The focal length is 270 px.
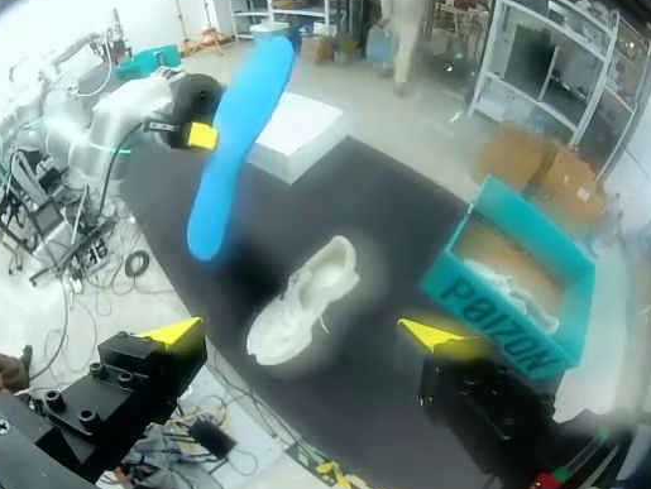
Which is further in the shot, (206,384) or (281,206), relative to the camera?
(206,384)

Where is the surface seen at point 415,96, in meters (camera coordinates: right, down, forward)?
(1.026, -1.605, 2.509)

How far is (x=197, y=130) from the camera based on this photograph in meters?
0.25

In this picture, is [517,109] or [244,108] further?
[517,109]

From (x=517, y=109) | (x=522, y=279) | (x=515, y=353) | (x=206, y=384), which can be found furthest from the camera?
(x=517, y=109)

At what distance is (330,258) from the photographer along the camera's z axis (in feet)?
1.74

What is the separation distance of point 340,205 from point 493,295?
432 mm

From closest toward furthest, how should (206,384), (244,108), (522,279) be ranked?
(244,108) → (522,279) → (206,384)

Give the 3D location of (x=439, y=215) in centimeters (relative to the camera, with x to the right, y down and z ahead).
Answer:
(30.8, -7.4, 67.2)

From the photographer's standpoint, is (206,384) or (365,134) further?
(365,134)

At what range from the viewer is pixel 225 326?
1.692ft

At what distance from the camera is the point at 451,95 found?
8.427 feet

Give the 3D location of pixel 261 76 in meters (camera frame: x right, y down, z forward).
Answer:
(-0.058, -0.155, 0.207)

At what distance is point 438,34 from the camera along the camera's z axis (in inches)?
101.21

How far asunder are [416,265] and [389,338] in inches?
7.15

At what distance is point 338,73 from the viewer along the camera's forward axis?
277.5cm

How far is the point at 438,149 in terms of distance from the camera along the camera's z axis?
2022 millimetres

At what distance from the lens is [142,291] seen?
4.321ft

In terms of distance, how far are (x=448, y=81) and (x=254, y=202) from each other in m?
3.44

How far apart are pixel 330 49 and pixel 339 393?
12.000ft

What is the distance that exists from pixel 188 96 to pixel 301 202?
42.9 cm

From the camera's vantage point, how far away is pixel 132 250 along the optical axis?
1.46 metres

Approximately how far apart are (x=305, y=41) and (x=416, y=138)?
6.783 feet
